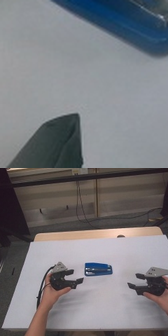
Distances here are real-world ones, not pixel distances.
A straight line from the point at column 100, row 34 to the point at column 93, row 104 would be 6.2 cm long.
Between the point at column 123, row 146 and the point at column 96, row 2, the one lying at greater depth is the point at column 96, row 2.
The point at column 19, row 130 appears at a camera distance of 18.6 cm.
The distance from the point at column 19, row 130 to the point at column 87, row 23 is 9.5 cm.
